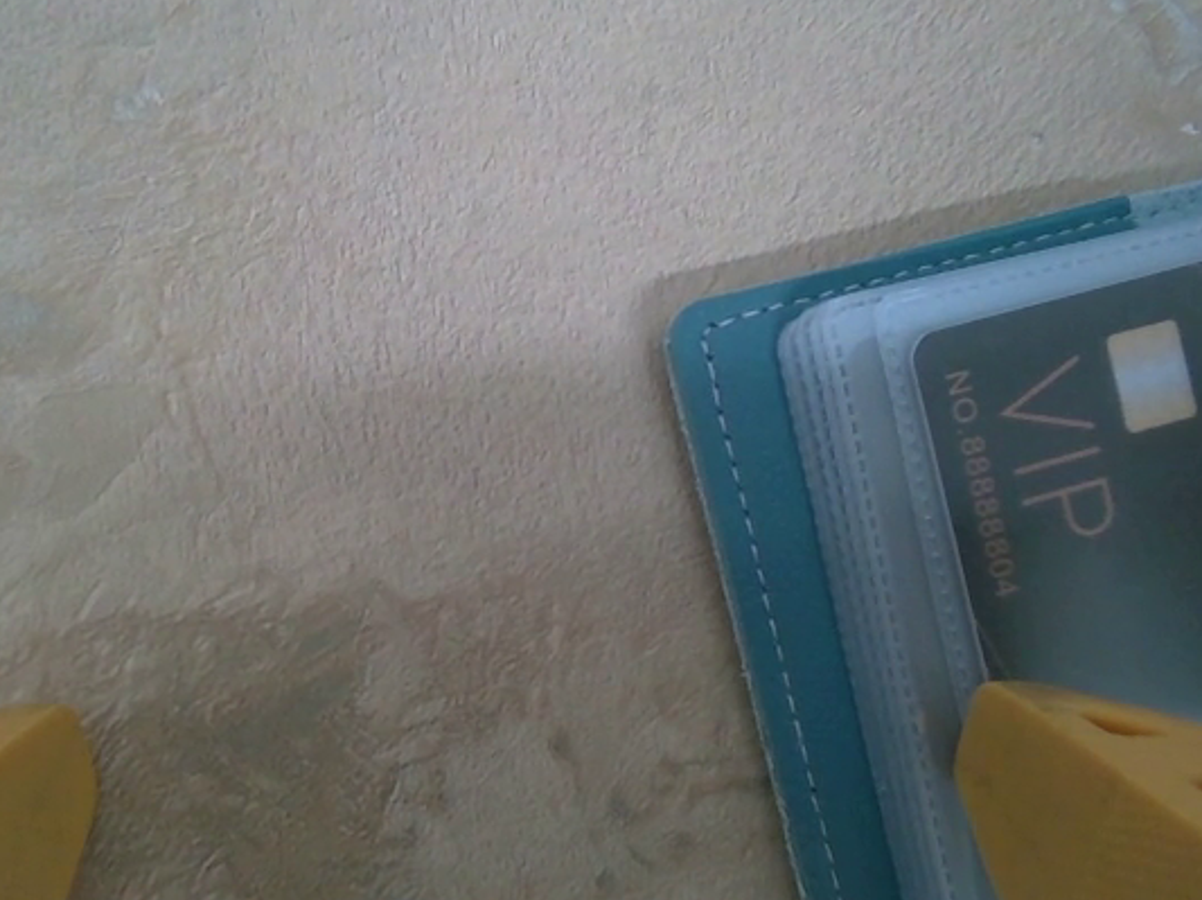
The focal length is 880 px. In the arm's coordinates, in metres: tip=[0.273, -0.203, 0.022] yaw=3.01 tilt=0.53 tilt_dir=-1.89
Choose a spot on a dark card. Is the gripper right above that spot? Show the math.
Dark card: pixel (1081, 409)
Where the gripper would land: (507, 711)
Offset right in the picture ≈ 0.062 m
Offset up in the picture ≈ 0.034 m
Picture right, in the arm's axes = (cos(yaw), sin(yaw)) = (cos(3.01), sin(3.01)) = (-0.991, 0.131)
Picture up, in the arm's axes = (-sin(yaw), cos(yaw)) = (-0.131, -0.991)
Move = offset right × picture right + offset up × picture up = 0.062 × (-0.991, 0.131) + 0.034 × (-0.131, -0.991) = (-0.066, -0.026) m
Target = tip + move = (0.273, -0.203) + (-0.066, -0.026) = (0.207, -0.229) m
Distance to move = √((-0.066)² + (-0.026)²) = 0.071 m
Lined up (within 0.02 m)? 0.071 ≥ 0.02, so no
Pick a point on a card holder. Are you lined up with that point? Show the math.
Card holder: pixel (810, 409)
Where the gripper would land: (507, 711)
Offset right in the picture ≈ 0.033 m
Offset up in the picture ≈ 0.035 m
Picture right, in the arm's axes = (cos(yaw), sin(yaw)) = (cos(3.01), sin(3.01)) = (-0.991, 0.131)
Picture up, in the arm's axes = (-sin(yaw), cos(yaw)) = (-0.131, -0.991)
Move = offset right × picture right + offset up × picture up = 0.033 × (-0.991, 0.131) + 0.035 × (-0.131, -0.991) = (-0.037, -0.030) m
Target = tip + move = (0.273, -0.203) + (-0.037, -0.030) = (0.236, -0.233) m
Distance to move = √((-0.037)² + (-0.030)²) = 0.048 m
Lined up (within 0.02 m)? 0.048 ≥ 0.02, so no
